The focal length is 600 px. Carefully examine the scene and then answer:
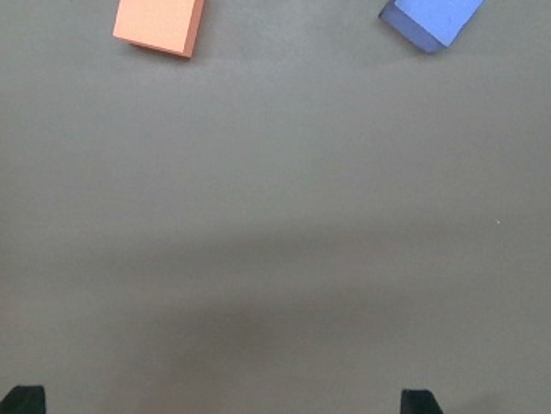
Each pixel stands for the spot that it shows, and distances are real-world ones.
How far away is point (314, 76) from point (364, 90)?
0.048 meters

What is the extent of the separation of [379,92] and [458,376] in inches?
11.44

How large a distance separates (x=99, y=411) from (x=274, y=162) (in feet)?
0.990

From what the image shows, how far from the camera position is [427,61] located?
21.94 inches

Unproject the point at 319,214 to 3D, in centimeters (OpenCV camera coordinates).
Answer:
(4.2, 0.7, 57.6)

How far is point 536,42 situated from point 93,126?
0.423 m

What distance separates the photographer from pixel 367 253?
0.583m

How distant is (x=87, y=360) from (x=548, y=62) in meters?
0.527

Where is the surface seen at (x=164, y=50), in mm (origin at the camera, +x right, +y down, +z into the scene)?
(-94, -132, 499)

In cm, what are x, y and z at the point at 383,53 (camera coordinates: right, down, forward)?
(10.0, -14.3, 55.5)

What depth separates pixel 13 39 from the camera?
542mm

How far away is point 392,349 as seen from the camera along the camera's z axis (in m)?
0.599

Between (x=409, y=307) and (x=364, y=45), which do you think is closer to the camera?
(x=364, y=45)

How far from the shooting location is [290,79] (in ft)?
1.823

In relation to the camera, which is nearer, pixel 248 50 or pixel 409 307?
pixel 248 50

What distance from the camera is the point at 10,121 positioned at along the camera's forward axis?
0.553m

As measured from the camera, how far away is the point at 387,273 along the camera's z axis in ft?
1.927

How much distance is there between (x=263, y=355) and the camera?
59.6cm

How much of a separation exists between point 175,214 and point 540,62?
0.374 metres

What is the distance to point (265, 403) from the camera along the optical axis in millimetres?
604
